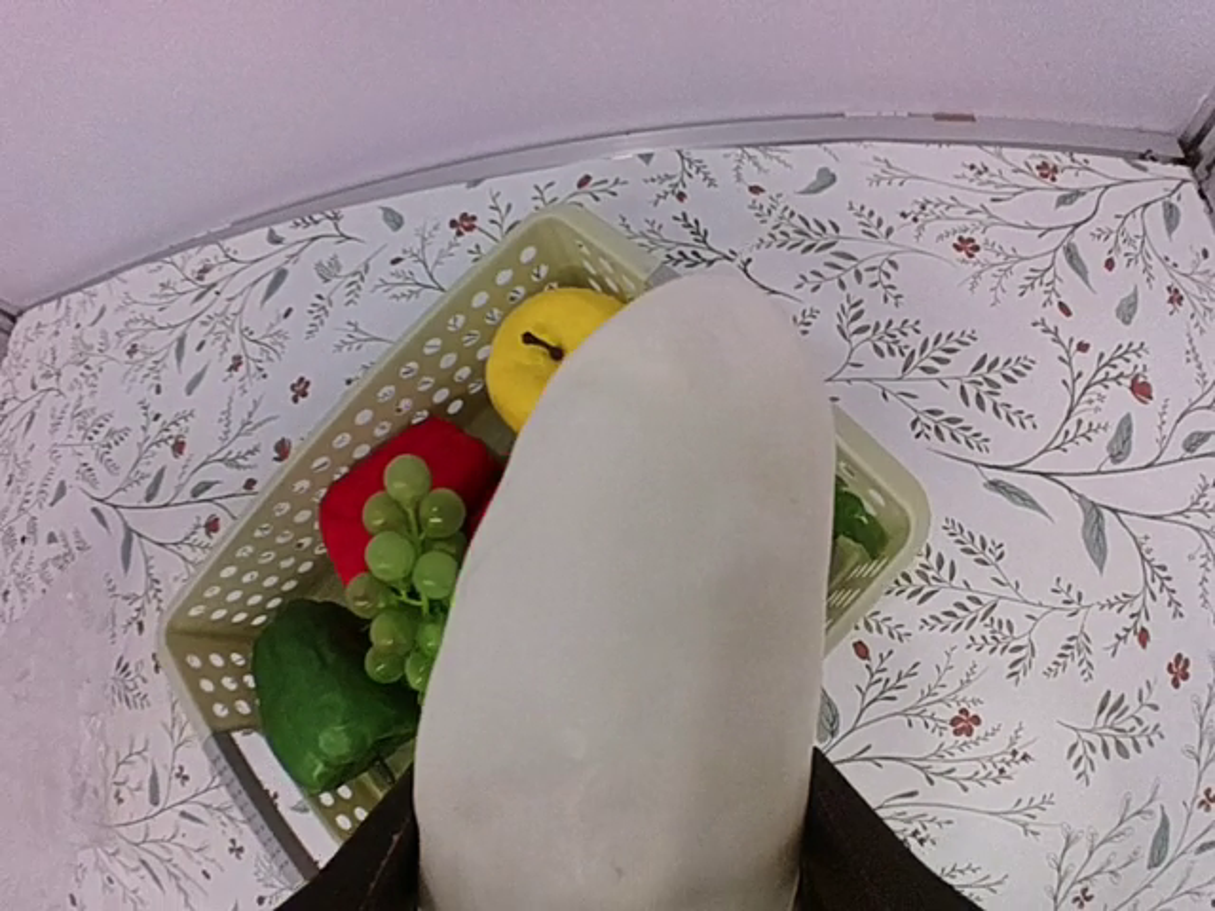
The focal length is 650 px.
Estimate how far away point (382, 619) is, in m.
0.24
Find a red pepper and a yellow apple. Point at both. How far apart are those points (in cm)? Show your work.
Red pepper: at (462, 464), depth ≈ 27.9 cm
Yellow apple: at (555, 321), depth ≈ 26.6 cm
Gap in the image plane ≈ 7.3 cm
Depth gap = 27.9 − 26.6 = 1.3 cm
Distance = √(gap in the image plane² + depth gap²) = √(7.3² + 1.3²) = 7.4 cm
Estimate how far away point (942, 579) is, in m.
0.27
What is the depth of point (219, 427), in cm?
38.5
